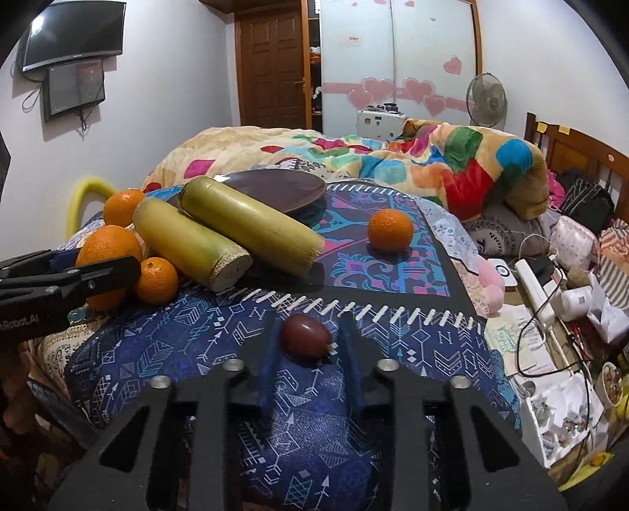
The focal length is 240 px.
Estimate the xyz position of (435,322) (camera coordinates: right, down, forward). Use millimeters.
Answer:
(74, 35, 123)

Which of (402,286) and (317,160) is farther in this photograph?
(317,160)

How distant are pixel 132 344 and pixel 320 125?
218.2 centimetres

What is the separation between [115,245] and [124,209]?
149 millimetres

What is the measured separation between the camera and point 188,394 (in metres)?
0.064

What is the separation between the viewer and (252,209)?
5.98 inches

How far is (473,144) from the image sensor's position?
46.4cm

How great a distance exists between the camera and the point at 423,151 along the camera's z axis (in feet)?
2.319

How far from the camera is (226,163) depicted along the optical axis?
1.956 ft

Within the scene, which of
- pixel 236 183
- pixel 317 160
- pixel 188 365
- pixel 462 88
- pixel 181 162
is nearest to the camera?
pixel 188 365

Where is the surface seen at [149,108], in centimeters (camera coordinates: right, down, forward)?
(-111.9, -107.9, 119.2)

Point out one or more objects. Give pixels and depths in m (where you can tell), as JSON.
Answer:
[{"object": "lone orange", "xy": [390, 230], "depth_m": 0.171}, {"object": "dark purple fruit", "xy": [304, 336], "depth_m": 0.107}, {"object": "power strip", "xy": [536, 287]}]

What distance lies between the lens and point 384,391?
6.6cm

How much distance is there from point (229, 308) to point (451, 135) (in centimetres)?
74.4

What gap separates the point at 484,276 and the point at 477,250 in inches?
5.22

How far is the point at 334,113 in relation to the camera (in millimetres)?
1781

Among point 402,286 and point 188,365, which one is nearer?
point 188,365

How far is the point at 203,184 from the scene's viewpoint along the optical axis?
0.502 ft
